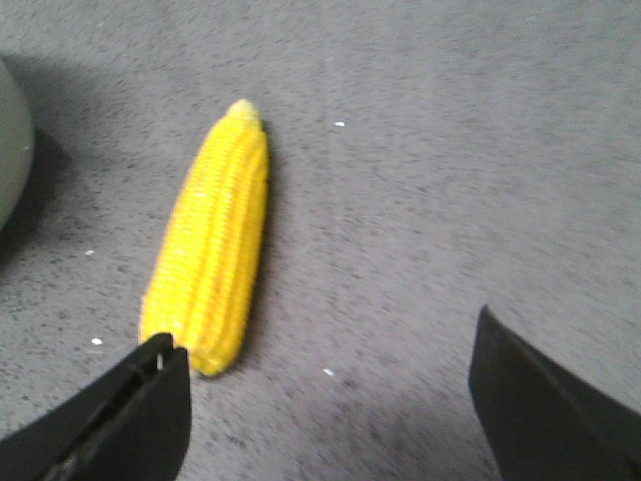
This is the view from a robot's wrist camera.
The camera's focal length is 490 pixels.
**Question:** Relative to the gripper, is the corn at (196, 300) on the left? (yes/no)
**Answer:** Yes.

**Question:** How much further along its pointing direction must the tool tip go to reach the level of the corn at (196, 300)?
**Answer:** Depth-wise, along the approach, the corn at (196, 300) lies in front of the fingers by 4.3 in.

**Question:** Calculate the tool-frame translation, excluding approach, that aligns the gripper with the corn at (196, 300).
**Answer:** The alignment correction needed for the corn at (196, 300) in the tool frame is 2.4 in to the left and 1.7 in down.

